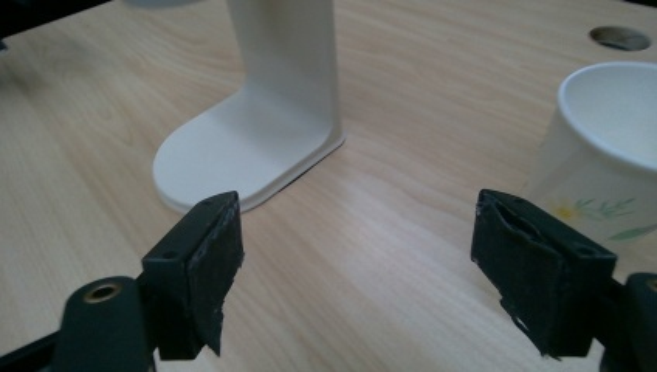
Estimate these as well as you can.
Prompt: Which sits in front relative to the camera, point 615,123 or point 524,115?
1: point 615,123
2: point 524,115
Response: 1

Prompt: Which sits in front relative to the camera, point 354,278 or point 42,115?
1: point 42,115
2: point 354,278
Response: 2

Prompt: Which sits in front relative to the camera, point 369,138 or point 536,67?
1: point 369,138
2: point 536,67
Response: 1

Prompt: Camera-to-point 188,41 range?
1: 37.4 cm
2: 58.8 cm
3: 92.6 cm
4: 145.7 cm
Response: 1

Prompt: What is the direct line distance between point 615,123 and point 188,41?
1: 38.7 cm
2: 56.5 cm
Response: 1

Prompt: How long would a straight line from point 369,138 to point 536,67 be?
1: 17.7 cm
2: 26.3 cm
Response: 1

